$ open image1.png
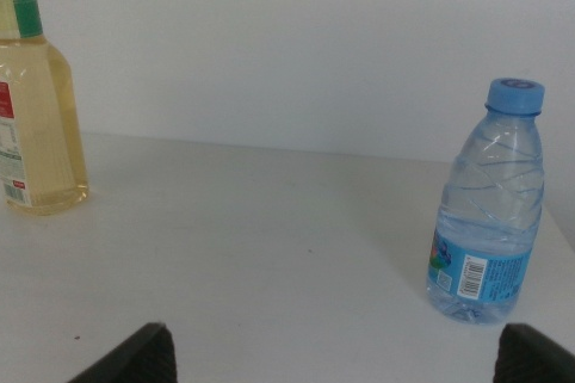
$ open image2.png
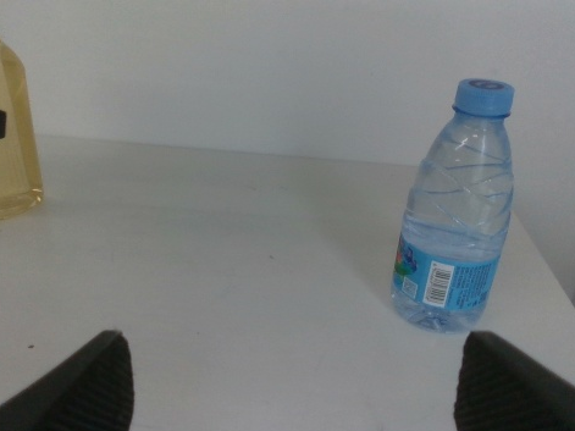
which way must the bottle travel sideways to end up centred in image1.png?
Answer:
Left.
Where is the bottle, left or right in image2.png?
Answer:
Right.
